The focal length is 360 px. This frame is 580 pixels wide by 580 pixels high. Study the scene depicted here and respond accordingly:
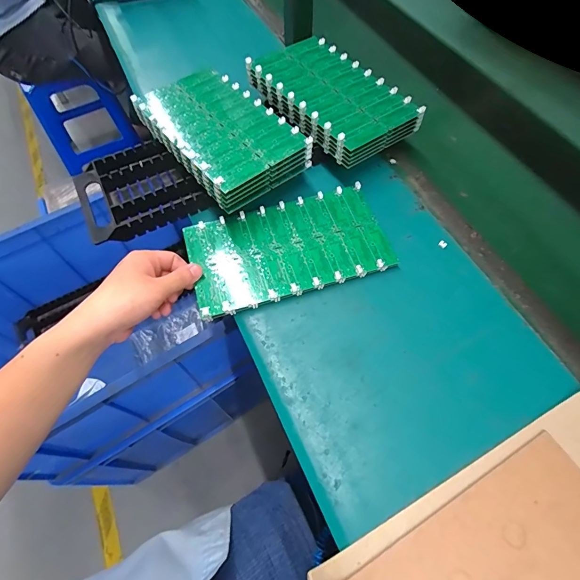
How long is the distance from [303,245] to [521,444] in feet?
1.038

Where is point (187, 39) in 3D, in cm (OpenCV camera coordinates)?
(-21.3, -52.1, 75.1)

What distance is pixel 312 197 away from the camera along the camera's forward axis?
19.62 inches

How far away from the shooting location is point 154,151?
536 mm

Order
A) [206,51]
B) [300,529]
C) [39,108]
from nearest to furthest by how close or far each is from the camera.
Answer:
1. [300,529]
2. [206,51]
3. [39,108]

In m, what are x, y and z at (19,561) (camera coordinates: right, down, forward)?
(-0.670, 0.672, 0.895)

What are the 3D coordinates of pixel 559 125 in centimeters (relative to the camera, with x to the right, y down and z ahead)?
(43.2, -26.4, 58.1)

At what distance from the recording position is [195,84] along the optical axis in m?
0.541

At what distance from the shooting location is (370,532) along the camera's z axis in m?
0.327

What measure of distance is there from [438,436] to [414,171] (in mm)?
370

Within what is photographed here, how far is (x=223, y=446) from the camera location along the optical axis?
1.080 m

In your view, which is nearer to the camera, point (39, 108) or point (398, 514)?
point (398, 514)

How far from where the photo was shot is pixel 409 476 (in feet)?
1.141

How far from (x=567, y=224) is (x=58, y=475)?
3.137 feet

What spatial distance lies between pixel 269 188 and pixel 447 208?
24.9 cm

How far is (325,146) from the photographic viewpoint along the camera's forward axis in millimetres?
503

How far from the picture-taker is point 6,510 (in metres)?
0.914

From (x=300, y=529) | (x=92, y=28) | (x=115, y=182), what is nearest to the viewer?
(x=300, y=529)

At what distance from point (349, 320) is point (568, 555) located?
11.16 inches

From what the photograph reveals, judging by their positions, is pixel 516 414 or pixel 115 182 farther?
pixel 115 182

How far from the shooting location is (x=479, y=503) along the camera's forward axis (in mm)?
333

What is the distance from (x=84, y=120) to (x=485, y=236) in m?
1.828

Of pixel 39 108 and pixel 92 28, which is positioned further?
pixel 39 108
